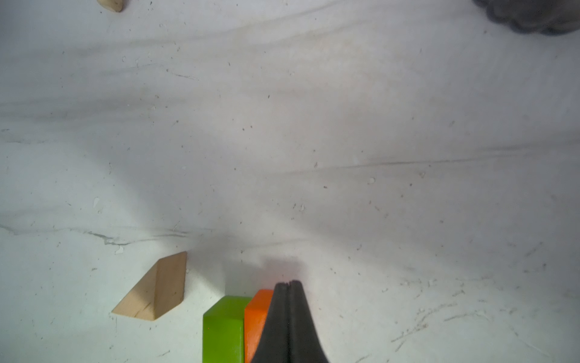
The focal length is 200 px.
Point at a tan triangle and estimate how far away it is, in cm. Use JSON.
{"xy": [156, 295], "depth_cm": 14.9}
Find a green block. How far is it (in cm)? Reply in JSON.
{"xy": [222, 349], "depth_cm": 13.1}
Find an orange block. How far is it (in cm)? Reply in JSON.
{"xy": [256, 309], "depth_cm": 13.0}
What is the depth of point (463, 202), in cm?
13.4
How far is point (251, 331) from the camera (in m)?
0.128
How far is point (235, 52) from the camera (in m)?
0.184
